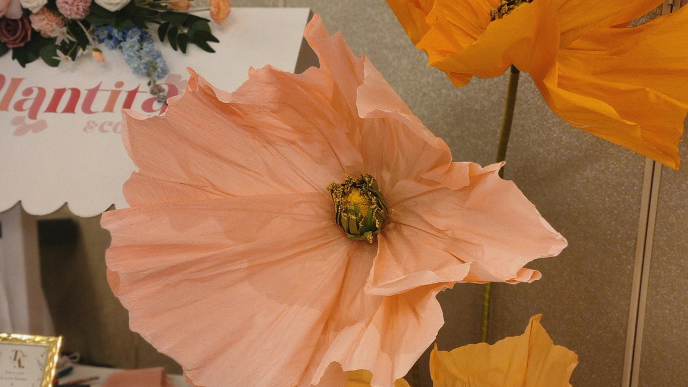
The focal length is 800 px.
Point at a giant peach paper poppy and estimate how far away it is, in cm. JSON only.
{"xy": [304, 229], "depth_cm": 83.0}
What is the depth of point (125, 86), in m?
1.345
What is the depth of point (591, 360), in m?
1.339
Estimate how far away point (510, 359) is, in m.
0.859
